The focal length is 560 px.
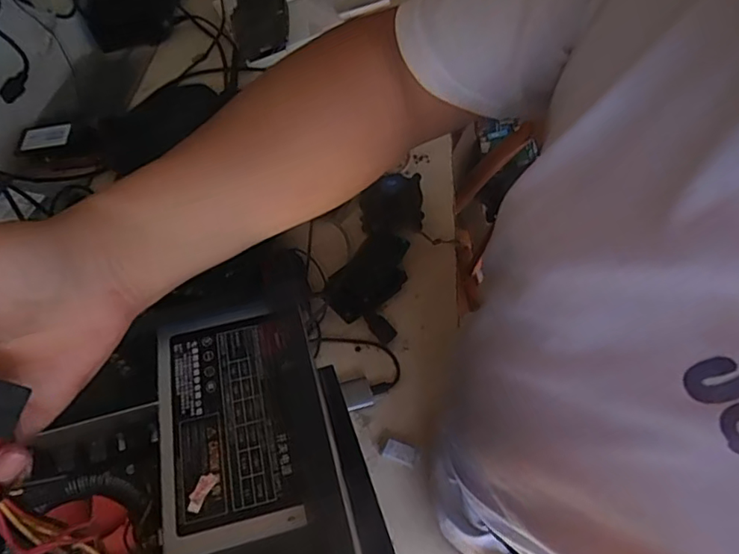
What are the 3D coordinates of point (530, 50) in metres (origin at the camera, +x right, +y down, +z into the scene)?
(0.083, -0.117, 0.288)

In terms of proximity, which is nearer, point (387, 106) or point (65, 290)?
point (65, 290)

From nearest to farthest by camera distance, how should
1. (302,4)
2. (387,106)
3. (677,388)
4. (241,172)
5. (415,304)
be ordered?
1. (677,388)
2. (241,172)
3. (387,106)
4. (415,304)
5. (302,4)

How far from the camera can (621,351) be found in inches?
10.10

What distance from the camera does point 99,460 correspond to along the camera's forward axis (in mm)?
439

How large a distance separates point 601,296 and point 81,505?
0.362 metres

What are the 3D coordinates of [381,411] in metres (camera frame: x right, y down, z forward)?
(0.014, 0.158, 0.659)

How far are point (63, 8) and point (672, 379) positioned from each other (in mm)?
1205

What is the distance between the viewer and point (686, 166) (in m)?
0.218

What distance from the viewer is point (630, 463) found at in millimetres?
264

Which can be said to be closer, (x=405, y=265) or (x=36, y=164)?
(x=405, y=265)

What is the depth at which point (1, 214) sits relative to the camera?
79.7 centimetres

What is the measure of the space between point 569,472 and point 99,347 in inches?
9.75

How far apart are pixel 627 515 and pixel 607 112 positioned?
193mm

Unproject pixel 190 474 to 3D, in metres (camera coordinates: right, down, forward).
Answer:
(-0.094, 0.104, 0.293)

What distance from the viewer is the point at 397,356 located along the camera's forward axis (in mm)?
700

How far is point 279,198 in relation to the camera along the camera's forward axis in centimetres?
31.6

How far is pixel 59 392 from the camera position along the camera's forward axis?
0.799 ft

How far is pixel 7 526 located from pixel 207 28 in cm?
111.0

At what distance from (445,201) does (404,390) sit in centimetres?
27.9

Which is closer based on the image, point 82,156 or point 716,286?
point 716,286

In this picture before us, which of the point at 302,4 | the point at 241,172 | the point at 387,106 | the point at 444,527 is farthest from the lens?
the point at 302,4

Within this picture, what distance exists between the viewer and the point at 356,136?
333mm
